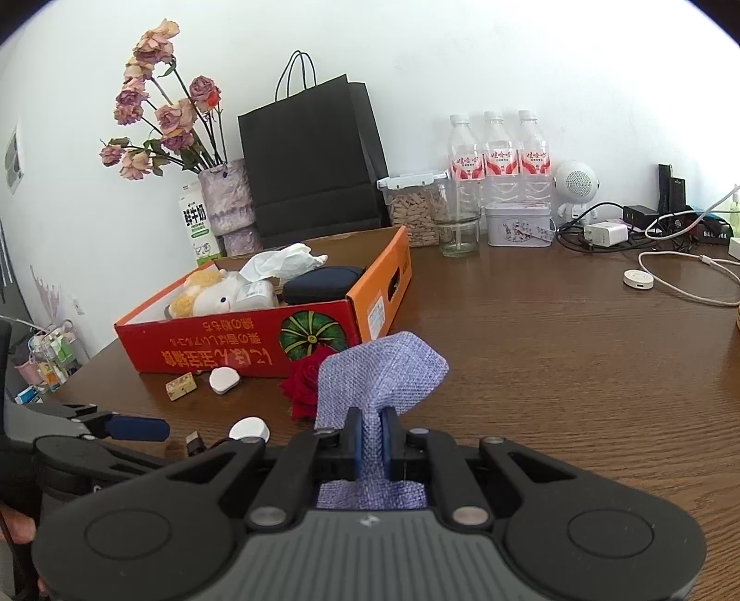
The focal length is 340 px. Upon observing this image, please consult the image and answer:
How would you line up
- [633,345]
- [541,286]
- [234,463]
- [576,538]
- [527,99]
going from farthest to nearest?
[527,99] → [541,286] → [633,345] → [234,463] → [576,538]

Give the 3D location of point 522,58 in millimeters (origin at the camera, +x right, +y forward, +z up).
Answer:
(281, 434, 509)

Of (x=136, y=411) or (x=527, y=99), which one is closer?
(x=136, y=411)

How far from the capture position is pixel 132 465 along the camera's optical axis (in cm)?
12.3

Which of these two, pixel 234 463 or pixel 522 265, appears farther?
pixel 522 265

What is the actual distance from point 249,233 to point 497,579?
0.750 metres

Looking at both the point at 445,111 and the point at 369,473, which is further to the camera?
the point at 445,111

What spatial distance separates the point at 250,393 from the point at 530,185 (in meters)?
0.548

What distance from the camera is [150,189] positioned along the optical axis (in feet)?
2.676

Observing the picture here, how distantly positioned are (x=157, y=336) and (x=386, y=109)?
0.567m

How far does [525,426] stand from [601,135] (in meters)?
0.611

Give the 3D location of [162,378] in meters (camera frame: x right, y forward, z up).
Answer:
(-0.246, 0.352, -0.053)

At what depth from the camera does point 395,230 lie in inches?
17.09

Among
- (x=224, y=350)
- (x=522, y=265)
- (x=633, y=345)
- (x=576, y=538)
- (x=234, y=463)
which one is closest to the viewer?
(x=576, y=538)

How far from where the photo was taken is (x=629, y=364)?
0.215 m

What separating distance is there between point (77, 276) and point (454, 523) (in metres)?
1.807

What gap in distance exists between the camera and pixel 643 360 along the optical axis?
21.4cm

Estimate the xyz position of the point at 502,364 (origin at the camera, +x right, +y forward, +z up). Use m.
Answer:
(0.104, 0.259, -0.024)

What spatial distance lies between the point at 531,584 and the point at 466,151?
0.627 m

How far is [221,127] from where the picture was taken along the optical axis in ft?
1.990

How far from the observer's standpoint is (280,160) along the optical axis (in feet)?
1.875

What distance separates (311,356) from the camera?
0.253m

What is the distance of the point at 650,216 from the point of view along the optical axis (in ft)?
1.451
